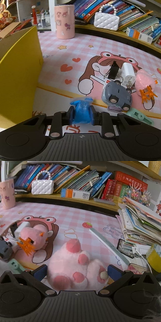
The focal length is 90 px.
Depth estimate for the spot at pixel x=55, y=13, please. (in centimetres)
Estimated at 32.3 centimetres.
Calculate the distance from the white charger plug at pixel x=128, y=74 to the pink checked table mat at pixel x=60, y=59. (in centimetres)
Somewhere around 20.7 centimetres.
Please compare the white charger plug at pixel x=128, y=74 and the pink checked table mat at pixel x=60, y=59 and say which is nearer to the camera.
That would be the white charger plug.
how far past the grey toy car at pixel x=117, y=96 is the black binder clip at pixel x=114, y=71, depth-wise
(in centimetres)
My estimate is 7.1 centimetres.
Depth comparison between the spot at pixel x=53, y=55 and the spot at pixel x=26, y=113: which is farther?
It would be the spot at pixel x=53, y=55.
